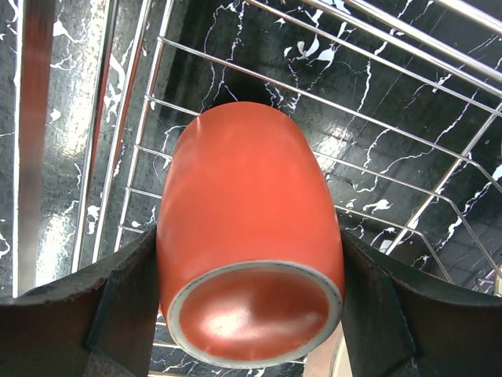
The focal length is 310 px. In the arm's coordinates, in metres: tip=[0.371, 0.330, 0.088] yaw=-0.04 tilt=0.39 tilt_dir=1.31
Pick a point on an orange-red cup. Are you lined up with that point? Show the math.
Orange-red cup: at (249, 255)
Spot straight below the gripper: (250, 231)
Gap right in the image ≈ -0.004 m
Gap up in the image ≈ 0.028 m, ignoring height (the point only appears below the landing spot because of the viewpoint)
Image right, in the arm's axes = (cos(yaw), sin(yaw)) = (cos(-0.04), sin(-0.04)) = (0.999, -0.040)
Image up, in the arm's axes = (-sin(yaw), cos(yaw)) = (0.040, 0.999)
Move = gap right × image right + gap up × image up = -0.004 × (0.999, -0.040) + 0.028 × (0.040, 0.999) = (-0.003, 0.028) m
Goal = tip + move = (0.371, 0.330) + (-0.003, 0.028) = (0.368, 0.358) m
Distance to move = √((-0.003)² + 0.028²) = 0.028 m
Lined up (within 0.02 m)? 0.028 ≥ 0.02, so no
